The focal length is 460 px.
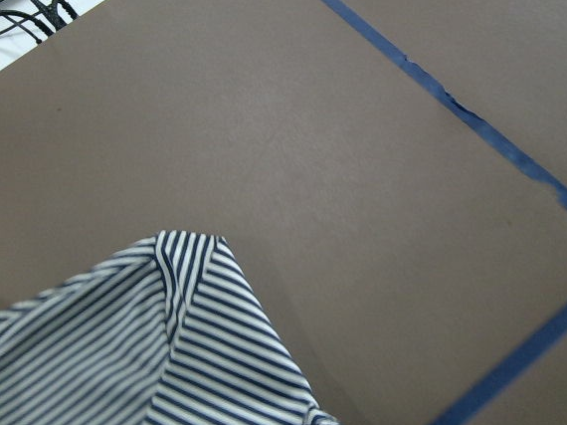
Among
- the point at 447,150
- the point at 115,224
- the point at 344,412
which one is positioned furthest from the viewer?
the point at 115,224

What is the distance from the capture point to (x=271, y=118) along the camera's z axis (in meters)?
0.315

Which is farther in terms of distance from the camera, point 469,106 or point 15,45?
point 15,45

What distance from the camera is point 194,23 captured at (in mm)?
367

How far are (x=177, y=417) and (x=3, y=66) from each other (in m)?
0.508

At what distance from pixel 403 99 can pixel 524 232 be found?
11.3 centimetres

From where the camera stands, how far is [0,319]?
277 mm

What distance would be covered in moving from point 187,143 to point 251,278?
11.0 centimetres

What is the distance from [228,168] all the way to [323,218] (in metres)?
0.075

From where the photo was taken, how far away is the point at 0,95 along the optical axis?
0.376 m

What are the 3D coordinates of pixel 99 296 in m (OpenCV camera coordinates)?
(-0.108, 0.049, 0.272)

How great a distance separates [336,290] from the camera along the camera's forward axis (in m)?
0.260

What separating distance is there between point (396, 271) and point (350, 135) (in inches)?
3.71

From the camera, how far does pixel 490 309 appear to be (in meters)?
0.241

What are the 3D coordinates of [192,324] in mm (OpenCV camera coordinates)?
(-49, 61, 251)

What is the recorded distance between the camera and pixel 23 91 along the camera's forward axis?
1.222 ft

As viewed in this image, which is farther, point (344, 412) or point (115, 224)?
point (115, 224)

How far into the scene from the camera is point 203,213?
0.970 feet

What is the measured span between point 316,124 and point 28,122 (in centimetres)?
22.7

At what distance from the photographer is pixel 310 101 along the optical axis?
31.5 centimetres

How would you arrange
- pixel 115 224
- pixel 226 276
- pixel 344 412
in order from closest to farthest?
pixel 344 412
pixel 226 276
pixel 115 224

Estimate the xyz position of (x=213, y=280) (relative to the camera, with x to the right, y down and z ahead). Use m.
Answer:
(-0.039, 0.038, 0.260)

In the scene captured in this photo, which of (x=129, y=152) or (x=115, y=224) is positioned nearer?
(x=115, y=224)
